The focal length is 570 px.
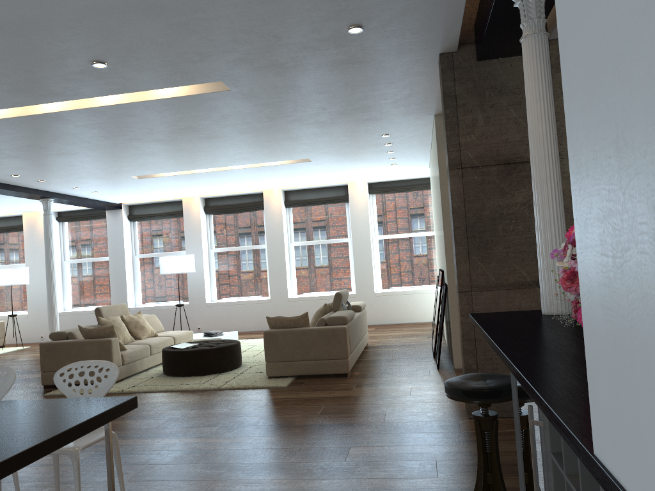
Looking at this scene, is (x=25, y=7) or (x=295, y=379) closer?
(x=25, y=7)

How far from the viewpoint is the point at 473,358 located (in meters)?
4.59

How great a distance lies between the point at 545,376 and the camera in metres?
1.72

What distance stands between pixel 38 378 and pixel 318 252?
604cm

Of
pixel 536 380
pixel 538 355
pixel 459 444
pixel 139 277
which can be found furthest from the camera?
pixel 139 277

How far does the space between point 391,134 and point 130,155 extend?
3.56 meters

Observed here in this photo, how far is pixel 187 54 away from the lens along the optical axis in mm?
4327

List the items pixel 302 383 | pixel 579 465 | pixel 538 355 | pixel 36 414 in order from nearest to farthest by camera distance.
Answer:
pixel 579 465, pixel 538 355, pixel 36 414, pixel 302 383

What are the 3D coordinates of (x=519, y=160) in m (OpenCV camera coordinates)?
(1.55, -0.68, 4.56)

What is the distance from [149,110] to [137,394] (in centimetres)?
316

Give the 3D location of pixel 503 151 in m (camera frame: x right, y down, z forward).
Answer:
(1.42, -0.76, 4.58)

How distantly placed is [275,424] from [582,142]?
428 cm

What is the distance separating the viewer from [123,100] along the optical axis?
5423 mm

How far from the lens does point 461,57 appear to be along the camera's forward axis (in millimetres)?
4653

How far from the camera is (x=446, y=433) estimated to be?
425cm

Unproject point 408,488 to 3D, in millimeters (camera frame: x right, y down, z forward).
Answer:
(468, 1404, 3282)

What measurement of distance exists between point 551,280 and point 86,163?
22.4ft

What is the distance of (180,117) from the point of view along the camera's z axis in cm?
606

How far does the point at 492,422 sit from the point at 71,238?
12583mm

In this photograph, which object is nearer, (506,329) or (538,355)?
(538,355)

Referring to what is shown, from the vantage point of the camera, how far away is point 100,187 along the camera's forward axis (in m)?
10.2

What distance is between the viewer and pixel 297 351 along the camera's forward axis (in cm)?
668

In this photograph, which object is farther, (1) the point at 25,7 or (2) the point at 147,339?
(2) the point at 147,339
